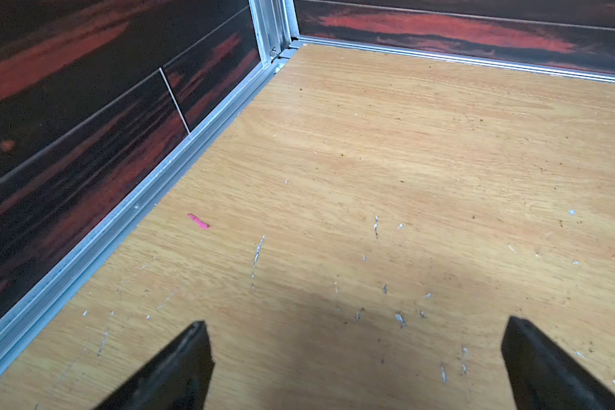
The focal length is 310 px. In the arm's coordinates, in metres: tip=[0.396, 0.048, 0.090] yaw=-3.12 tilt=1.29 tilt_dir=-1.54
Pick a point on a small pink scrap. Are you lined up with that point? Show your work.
Small pink scrap: at (198, 221)
Going straight down, the gripper lands at: (352, 404)
Error right in the image ≈ -0.120 m
Error up in the image ≈ 0.109 m
Image right, in the arm's axes = (cos(yaw), sin(yaw)) = (cos(-3.12), sin(-3.12)) = (-1.000, -0.022)
Image up, in the arm's axes = (-sin(yaw), cos(yaw)) = (0.022, -1.000)
Move = error right × image right + error up × image up = -0.120 × (-1.000, -0.022) + 0.109 × (0.022, -1.000) = (0.122, -0.106) m
Goal = tip + move = (0.396, 0.048) + (0.122, -0.106) = (0.518, -0.058) m
Length of the move = √(0.122² + (-0.106)²) = 0.162 m
Lined up (within 0.02 m)? 0.162 ≥ 0.02, so no
